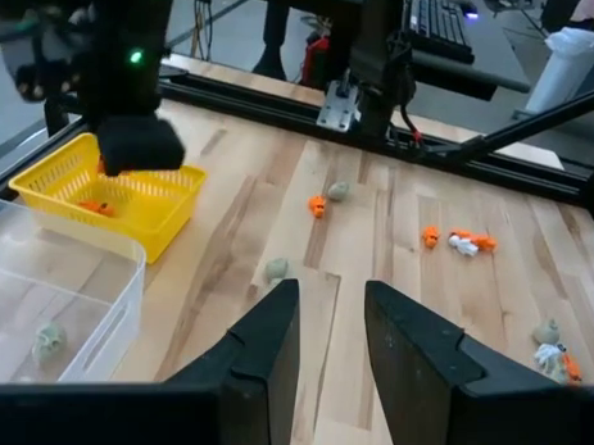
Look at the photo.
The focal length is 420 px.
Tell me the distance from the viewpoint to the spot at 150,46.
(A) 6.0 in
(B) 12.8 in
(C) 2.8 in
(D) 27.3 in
(B)
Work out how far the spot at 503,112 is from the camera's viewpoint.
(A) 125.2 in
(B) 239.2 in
(A)
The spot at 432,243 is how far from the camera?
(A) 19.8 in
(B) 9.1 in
(A)
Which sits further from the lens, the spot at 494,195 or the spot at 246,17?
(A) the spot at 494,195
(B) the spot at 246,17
(B)
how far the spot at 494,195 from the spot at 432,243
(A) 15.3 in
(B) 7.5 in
(B)
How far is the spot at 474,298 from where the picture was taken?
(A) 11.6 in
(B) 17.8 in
(B)
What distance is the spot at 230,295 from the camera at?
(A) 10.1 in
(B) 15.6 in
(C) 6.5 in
(B)
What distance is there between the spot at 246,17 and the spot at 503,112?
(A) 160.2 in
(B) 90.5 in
(B)
